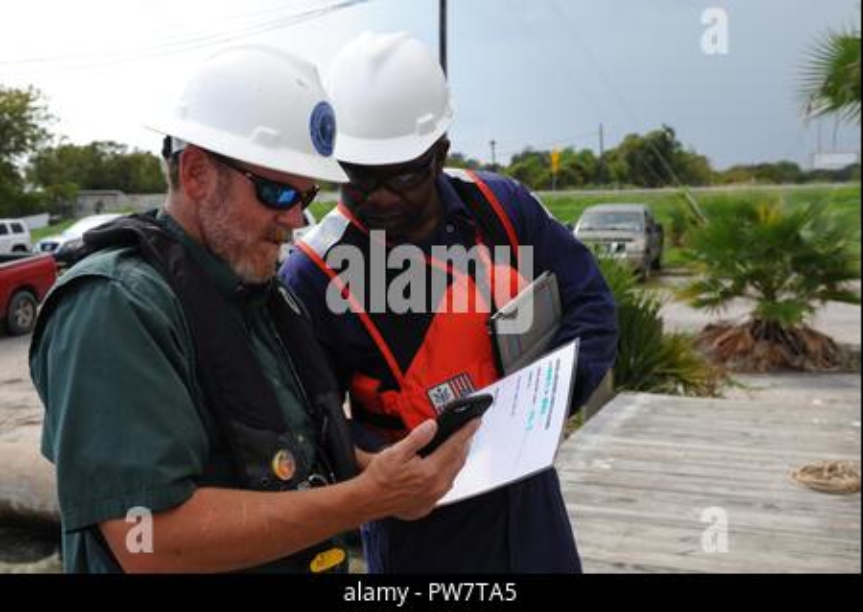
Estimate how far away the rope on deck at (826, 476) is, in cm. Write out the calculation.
Opposite edges: (792, 476), (860, 476)
Physical span ≈ 33.8 cm
Apparent span = 860 - 792 = 68 px
Focal length ≈ 860 px
Depth = focal length · physical span / apparent span = 860 · 33.8 / 68 = 427.5 cm
